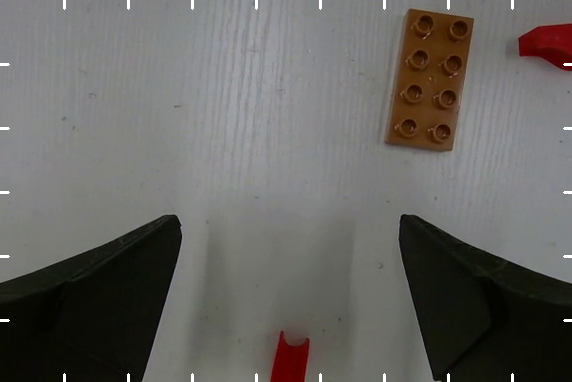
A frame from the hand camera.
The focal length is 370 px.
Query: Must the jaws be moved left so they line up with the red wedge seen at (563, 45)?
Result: nope
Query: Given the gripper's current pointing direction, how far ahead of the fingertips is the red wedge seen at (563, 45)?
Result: 0.073 m
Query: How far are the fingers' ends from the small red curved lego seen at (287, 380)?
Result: 0.077 m
